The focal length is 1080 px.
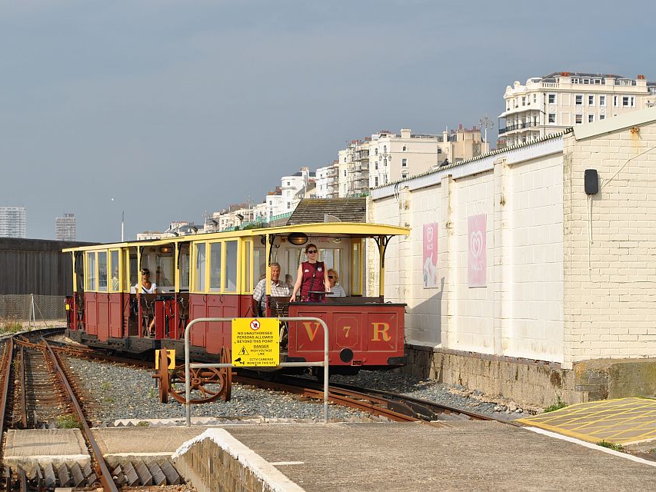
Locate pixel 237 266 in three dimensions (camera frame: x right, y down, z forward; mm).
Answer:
(-1503, 338, 17922)

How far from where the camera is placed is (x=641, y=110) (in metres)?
15.0

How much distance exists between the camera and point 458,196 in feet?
61.1

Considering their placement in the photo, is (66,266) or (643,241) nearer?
(643,241)

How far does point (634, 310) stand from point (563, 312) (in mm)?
989

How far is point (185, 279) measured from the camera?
21369mm

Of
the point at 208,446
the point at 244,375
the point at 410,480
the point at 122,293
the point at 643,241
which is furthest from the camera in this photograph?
the point at 122,293

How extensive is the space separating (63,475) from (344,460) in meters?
2.70

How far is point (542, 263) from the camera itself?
1528 centimetres

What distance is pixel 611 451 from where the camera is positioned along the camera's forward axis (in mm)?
9167

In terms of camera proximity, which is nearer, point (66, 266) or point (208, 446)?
point (208, 446)

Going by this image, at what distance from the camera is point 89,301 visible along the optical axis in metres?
27.6

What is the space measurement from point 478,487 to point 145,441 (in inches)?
168

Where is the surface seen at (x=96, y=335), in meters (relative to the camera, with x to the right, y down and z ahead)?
(-5.71, 2.21, 26.74)

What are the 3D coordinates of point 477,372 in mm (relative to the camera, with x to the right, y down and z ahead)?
(2372, 2001, 17036)

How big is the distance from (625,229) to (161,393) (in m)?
6.78

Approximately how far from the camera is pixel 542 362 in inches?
588

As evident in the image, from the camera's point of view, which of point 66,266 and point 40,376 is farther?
point 66,266

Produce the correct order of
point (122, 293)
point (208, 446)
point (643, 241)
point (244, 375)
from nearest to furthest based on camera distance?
point (208, 446) → point (643, 241) → point (244, 375) → point (122, 293)

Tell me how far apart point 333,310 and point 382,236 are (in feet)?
6.79

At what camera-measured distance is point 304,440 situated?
9.59 m

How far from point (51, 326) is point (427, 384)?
3250cm

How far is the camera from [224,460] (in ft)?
28.3
